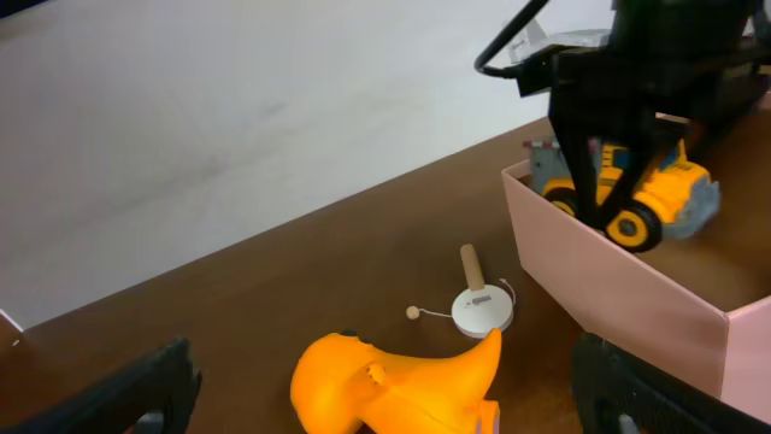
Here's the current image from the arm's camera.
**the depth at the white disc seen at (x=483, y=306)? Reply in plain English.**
From the viewpoint of this photo, the white disc seen at (x=483, y=306) is 0.324 m away.

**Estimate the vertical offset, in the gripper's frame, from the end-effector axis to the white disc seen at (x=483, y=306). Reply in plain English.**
In the gripper frame, the vertical correction needed to align with the white disc seen at (x=483, y=306) is 0.137 m down.

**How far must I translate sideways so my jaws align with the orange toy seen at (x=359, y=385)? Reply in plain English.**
To be in line with the orange toy seen at (x=359, y=385), the fingertips should slide 0.016 m to the left.

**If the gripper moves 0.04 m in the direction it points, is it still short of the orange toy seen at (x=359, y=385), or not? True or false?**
True

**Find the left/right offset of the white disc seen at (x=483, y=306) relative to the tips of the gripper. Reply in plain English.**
Measured left/right from the fingertips, the white disc seen at (x=483, y=306) sits 0.080 m to the right.

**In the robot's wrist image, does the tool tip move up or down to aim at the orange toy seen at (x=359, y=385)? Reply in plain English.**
In the camera picture, the vertical way to aim at the orange toy seen at (x=359, y=385) is down.

